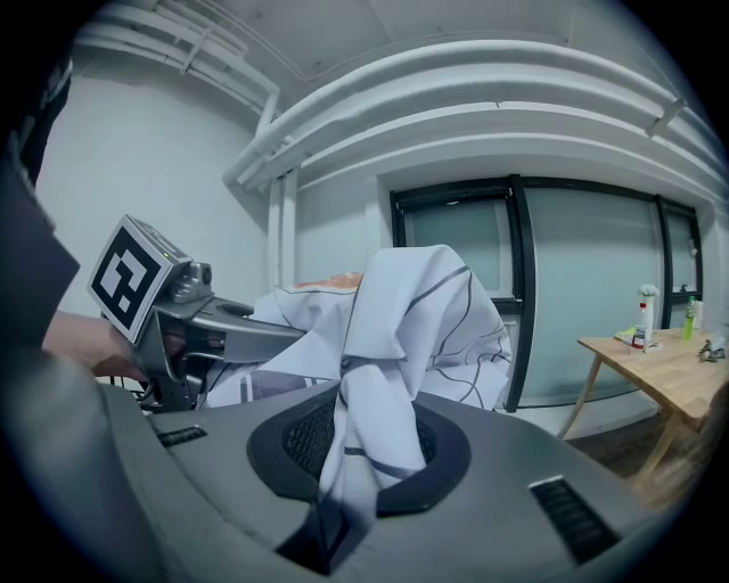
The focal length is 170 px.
camera depth of pixel (x=303, y=236) (centimetres): 130.0
pixel (x=228, y=216) or pixel (x=400, y=152) in front: pixel (x=400, y=152)
line length pixel (x=474, y=359) to pixel (x=390, y=186) (centimetres): 128.9
camera-to-pixel (x=390, y=186) distance (centimetres): 111.7
camera-to-pixel (x=214, y=240) distance (centimetres): 104.8
farther target (pixel (x=277, y=207), pixel (x=474, y=359)): pixel (x=277, y=207)
